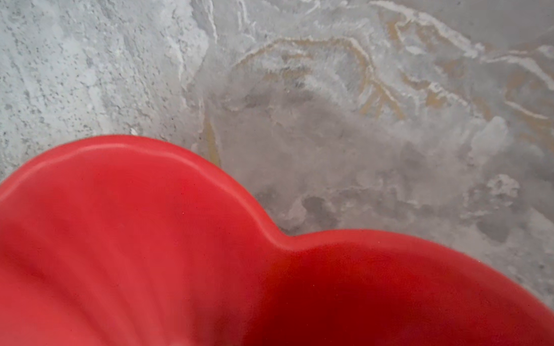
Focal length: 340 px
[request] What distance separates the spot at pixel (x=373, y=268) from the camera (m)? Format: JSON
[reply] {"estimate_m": 0.074}
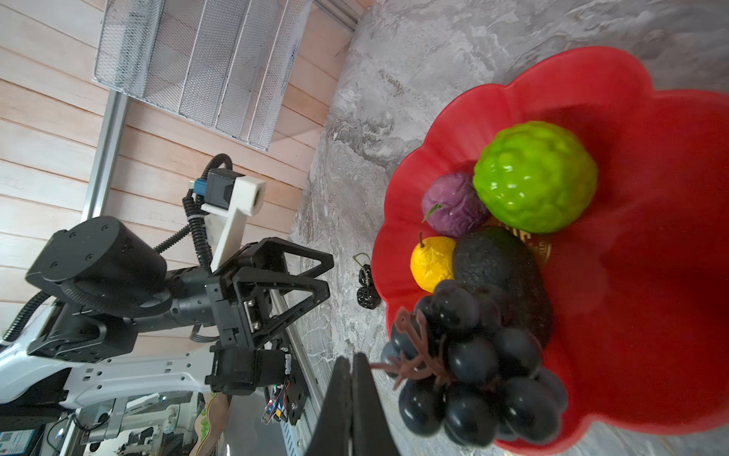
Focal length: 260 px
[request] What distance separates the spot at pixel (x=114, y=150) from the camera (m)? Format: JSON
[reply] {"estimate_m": 0.545}
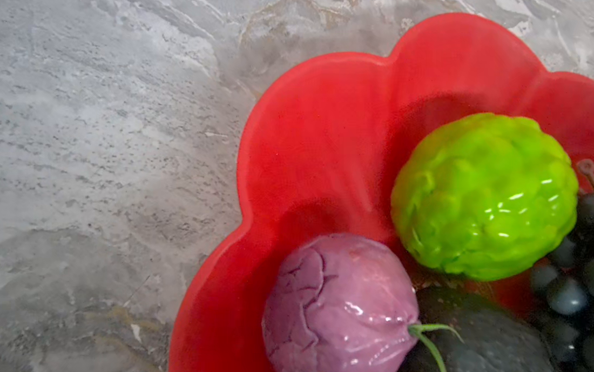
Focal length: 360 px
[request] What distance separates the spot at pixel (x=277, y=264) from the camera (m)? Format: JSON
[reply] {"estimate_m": 0.146}
